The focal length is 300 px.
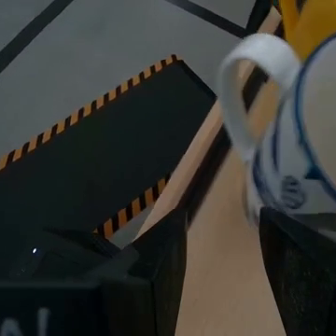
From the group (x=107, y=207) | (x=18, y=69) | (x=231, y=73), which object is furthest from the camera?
(x=18, y=69)

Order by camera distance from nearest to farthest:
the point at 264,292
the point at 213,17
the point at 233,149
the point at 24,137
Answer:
1. the point at 264,292
2. the point at 233,149
3. the point at 24,137
4. the point at 213,17

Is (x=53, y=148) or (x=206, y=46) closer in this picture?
(x=53, y=148)

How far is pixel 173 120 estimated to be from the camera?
1.247m

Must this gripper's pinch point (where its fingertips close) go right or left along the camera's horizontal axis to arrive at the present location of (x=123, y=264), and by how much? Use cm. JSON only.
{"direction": "left", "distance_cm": 3.1}

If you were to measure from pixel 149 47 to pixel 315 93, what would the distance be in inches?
57.93

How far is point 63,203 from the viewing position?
112.2 centimetres

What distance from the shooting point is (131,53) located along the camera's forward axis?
1.443 meters

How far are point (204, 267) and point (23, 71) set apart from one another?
1.457 m

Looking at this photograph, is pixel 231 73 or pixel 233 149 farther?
pixel 233 149

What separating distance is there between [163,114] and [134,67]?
0.317 m

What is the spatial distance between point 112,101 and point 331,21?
3.946 feet

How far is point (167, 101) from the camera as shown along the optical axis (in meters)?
1.280

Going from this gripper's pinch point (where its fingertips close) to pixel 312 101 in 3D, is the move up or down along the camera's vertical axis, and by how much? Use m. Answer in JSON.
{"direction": "up", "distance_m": 0.042}

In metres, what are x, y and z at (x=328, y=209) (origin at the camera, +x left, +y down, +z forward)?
(-0.048, 0.013, 0.086)

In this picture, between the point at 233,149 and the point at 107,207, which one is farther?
the point at 107,207

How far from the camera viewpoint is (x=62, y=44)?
1.448m

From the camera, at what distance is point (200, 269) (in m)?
0.175

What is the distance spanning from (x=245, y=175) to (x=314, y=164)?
4.43 inches

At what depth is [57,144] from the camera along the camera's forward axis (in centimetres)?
120.9

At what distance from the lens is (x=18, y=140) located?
128.0cm

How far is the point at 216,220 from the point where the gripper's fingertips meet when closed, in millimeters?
79

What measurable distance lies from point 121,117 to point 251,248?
1.123 m

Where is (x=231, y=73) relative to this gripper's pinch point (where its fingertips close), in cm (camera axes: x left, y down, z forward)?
(-0.6, -6.2, 2.6)

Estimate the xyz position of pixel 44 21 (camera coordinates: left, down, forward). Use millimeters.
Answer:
(579, -689, 1494)

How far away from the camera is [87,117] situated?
1.249 m

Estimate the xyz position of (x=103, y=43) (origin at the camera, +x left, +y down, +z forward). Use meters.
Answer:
(0.296, -0.584, 1.460)
